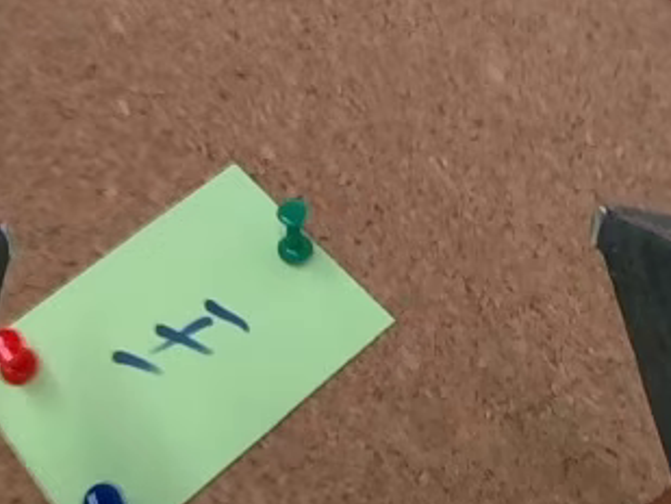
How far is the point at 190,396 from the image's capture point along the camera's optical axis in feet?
0.555

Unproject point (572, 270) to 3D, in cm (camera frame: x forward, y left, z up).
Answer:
(19.8, -5.1, -0.4)

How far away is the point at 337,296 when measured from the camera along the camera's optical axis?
184 mm

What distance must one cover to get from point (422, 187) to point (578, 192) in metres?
0.037

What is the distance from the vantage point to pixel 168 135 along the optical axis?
0.195 m

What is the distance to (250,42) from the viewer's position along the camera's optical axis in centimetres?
21.1

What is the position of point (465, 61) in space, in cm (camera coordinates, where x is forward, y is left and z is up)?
(22.1, -3.3, 4.9)

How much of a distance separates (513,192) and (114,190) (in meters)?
0.092

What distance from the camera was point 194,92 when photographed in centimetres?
20.2

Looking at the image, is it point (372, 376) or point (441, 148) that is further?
point (441, 148)

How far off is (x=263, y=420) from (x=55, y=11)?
0.114 metres

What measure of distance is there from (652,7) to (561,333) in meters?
0.105

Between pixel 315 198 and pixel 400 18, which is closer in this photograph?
pixel 315 198

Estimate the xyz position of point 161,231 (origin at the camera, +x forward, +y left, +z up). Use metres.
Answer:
(0.183, 0.038, 0.004)

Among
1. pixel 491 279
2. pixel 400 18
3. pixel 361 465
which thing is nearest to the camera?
pixel 361 465

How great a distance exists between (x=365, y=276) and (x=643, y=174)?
7.5 cm

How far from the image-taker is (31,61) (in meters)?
0.197

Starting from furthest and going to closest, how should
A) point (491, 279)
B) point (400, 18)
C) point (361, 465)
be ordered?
point (400, 18) → point (491, 279) → point (361, 465)

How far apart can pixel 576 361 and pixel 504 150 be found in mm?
52

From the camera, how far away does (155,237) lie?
0.599 feet

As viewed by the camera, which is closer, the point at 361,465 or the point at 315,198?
the point at 361,465

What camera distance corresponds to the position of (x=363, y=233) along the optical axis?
0.632ft

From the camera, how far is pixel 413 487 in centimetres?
17.0
